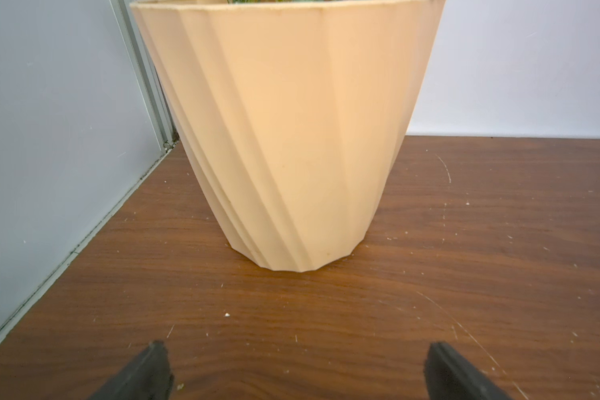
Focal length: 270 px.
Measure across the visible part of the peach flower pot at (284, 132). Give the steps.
Real size ≈ 17.9 cm
Edges: (288, 2), (290, 270)
Apparent size = √((290 − 288)² + (270 − 2)²) = 268 px
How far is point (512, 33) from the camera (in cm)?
38.6
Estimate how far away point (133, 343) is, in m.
0.189
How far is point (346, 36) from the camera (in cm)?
12.0
